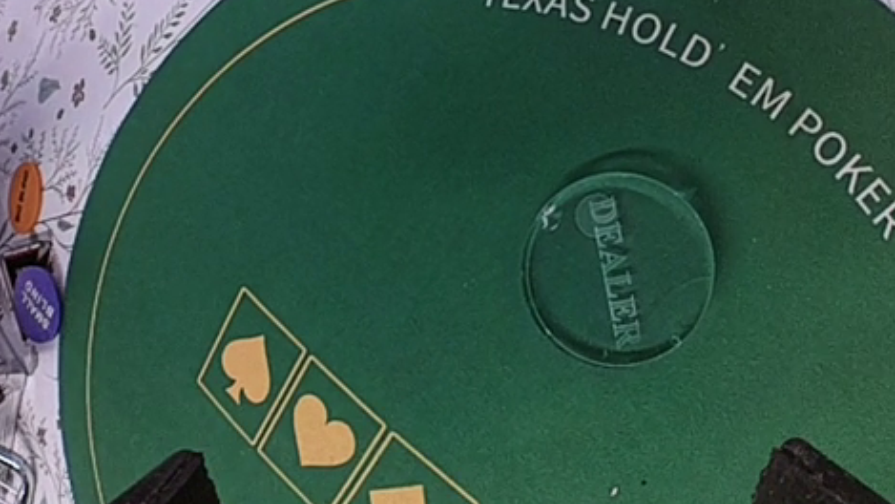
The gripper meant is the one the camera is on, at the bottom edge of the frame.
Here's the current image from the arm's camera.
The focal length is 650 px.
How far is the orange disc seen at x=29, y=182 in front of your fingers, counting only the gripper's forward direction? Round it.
25 cm
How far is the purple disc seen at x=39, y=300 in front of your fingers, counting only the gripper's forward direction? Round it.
19 cm
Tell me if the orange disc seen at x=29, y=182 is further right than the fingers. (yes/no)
no
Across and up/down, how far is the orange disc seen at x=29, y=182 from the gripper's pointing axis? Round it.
left 29 cm, down 8 cm
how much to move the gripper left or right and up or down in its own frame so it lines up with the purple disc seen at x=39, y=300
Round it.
left 26 cm, down 13 cm
